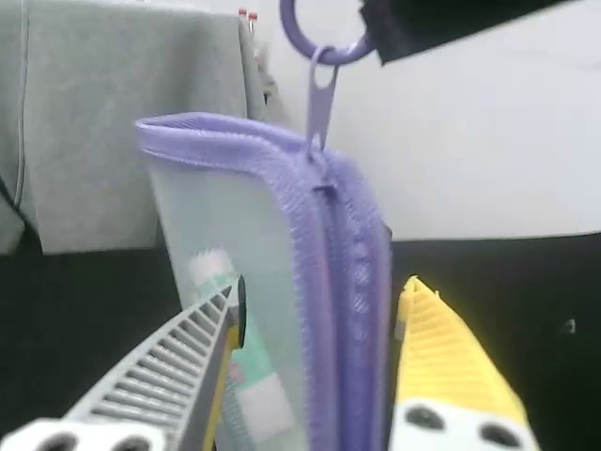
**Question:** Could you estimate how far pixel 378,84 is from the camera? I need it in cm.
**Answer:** Roughly 144.0 centimetres

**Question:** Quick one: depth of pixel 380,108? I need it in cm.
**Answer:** Roughly 142.8 centimetres

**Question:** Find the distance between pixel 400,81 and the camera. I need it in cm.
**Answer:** Roughly 132.2 centimetres

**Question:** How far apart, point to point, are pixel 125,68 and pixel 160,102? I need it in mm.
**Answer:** Roughly 51 millimetres

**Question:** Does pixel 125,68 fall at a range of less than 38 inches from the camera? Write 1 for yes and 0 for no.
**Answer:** 1

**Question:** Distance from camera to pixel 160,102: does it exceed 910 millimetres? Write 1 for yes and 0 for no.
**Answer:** 0

